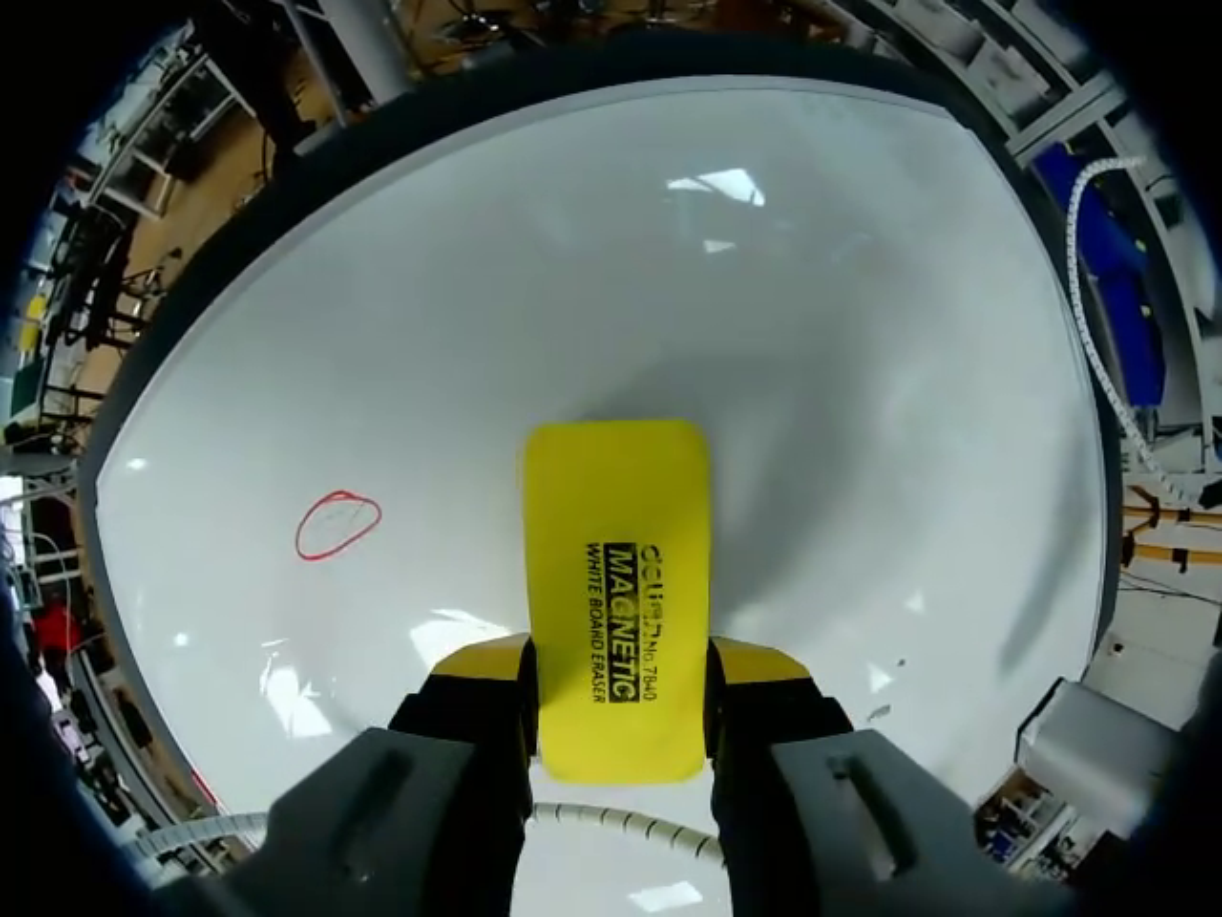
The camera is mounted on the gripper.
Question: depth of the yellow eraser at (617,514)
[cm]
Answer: 9.5 cm

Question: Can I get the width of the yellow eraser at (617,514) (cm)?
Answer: 4.4 cm

